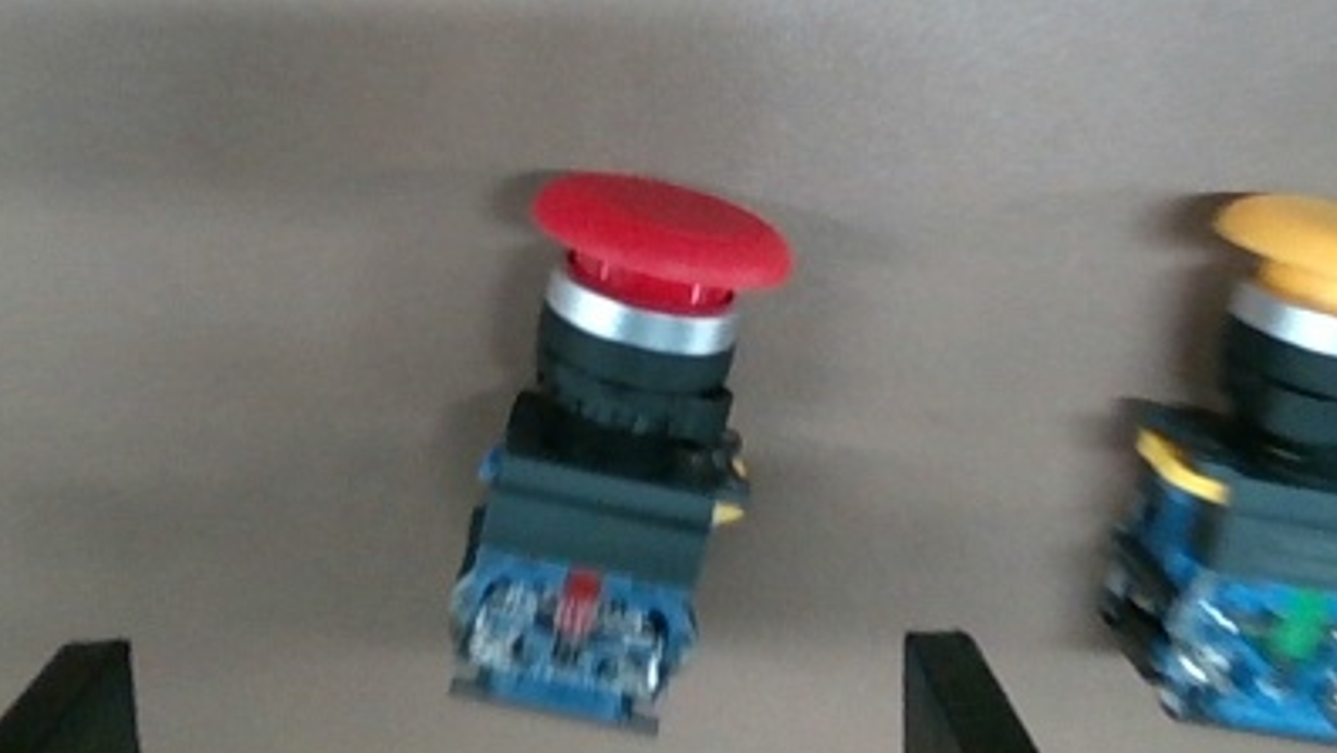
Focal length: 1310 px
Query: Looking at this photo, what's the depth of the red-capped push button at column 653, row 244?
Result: 0.179m from the camera.
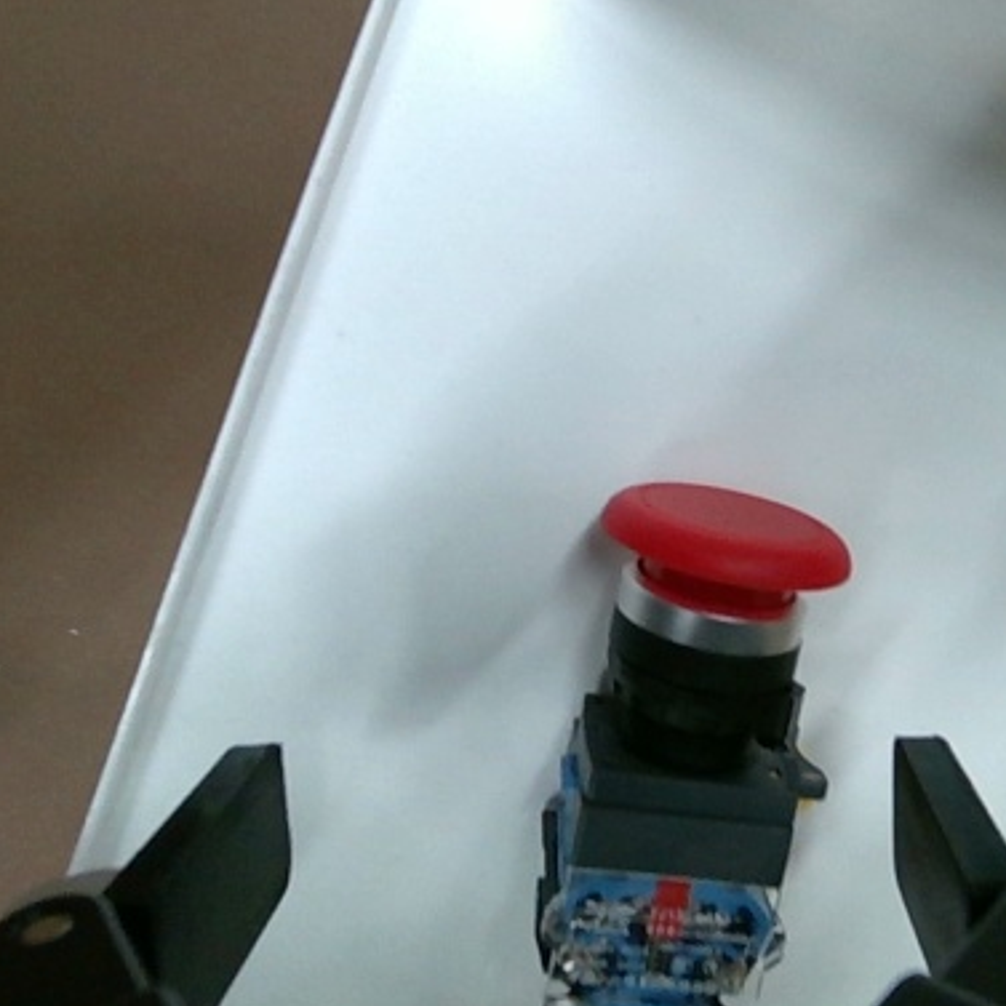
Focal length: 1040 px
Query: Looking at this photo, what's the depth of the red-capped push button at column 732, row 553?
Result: 0.145m from the camera.
